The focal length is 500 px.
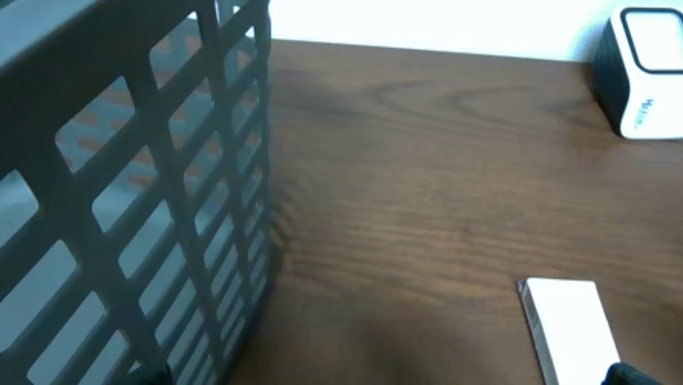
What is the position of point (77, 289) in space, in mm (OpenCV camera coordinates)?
(-67, 25, 132)

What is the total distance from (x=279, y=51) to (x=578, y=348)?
0.449m

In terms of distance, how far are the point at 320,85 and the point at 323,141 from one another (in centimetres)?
9.4

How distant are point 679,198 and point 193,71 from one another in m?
0.436

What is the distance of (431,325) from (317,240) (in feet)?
0.368

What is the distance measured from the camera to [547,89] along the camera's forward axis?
537 millimetres

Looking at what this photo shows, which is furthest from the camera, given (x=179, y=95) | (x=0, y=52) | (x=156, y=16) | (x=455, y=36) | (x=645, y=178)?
(x=455, y=36)

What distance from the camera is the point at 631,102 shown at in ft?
1.462

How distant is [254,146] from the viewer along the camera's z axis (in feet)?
0.756

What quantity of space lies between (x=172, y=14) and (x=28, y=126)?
0.049 meters

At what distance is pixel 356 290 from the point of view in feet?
1.191

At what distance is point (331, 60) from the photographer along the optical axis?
0.577m

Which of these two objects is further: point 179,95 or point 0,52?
point 179,95

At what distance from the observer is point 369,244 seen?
39.1 centimetres

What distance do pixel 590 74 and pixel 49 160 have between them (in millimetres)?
586

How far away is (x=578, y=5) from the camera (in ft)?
1.747

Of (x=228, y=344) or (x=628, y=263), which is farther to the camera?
(x=628, y=263)

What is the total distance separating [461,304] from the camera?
13.90 inches

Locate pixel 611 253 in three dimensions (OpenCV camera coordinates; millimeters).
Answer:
(218, 49, 381)

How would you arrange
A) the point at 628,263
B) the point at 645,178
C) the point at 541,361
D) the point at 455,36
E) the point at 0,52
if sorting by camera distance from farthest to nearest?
the point at 455,36, the point at 645,178, the point at 628,263, the point at 541,361, the point at 0,52

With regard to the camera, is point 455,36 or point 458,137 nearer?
point 458,137

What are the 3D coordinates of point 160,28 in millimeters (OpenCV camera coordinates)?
(-43, -39, 124)

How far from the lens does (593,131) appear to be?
485 millimetres
